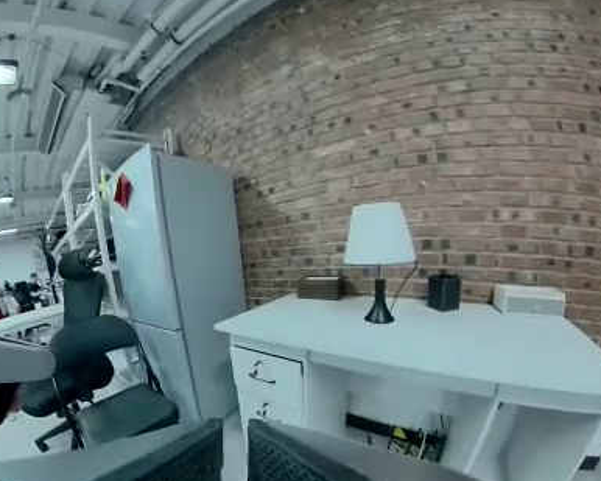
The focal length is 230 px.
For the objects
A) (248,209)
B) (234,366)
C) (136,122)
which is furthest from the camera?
(136,122)

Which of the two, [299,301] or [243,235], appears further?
[243,235]

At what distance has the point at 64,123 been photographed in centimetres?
158.8

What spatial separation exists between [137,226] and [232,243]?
0.523 m

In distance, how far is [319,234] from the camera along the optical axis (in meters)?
1.213

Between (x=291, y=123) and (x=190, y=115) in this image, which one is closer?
(x=291, y=123)

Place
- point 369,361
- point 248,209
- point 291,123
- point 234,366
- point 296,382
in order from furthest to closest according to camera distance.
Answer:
point 248,209 → point 291,123 → point 234,366 → point 296,382 → point 369,361

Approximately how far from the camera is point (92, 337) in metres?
0.698

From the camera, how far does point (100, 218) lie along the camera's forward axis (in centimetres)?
105.0

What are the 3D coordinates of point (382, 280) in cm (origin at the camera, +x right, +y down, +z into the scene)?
(26.2, 12.0, 75.8)

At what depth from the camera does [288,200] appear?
128.3cm

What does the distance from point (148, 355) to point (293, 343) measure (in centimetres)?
95.8

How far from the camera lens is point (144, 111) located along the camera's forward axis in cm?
186.8

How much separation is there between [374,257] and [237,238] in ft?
2.857

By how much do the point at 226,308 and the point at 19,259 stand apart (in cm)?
504.6

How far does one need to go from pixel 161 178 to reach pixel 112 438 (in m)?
1.068

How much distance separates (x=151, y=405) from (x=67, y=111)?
8.619 feet

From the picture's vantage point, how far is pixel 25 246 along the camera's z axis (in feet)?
8.736

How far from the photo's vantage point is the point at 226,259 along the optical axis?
4.044 feet

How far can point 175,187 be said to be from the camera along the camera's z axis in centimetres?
97.8

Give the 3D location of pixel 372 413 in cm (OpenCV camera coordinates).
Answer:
(42.8, 84.2, 101.8)

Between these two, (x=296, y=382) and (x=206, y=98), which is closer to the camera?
(x=296, y=382)

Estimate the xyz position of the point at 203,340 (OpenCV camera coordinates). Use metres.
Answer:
(-0.466, 0.481, 1.002)
